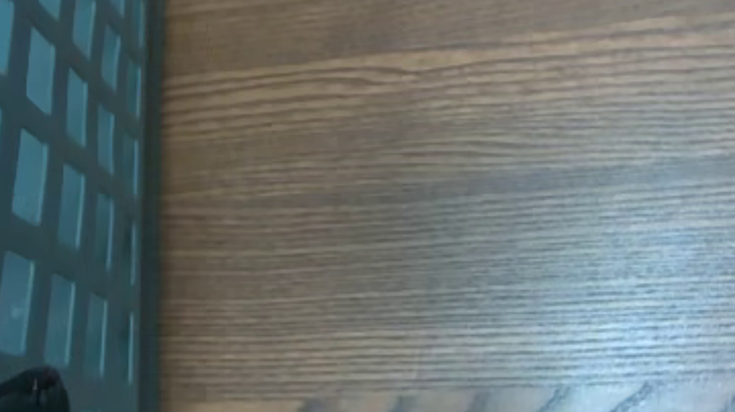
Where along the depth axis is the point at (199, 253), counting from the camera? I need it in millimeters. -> 308
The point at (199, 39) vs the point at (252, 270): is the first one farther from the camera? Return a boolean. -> true
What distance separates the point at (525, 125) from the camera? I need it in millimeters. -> 297
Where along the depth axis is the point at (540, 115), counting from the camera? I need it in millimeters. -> 297
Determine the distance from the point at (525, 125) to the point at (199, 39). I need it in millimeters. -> 177
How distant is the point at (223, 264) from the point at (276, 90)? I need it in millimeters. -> 89
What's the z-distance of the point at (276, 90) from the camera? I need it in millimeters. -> 330
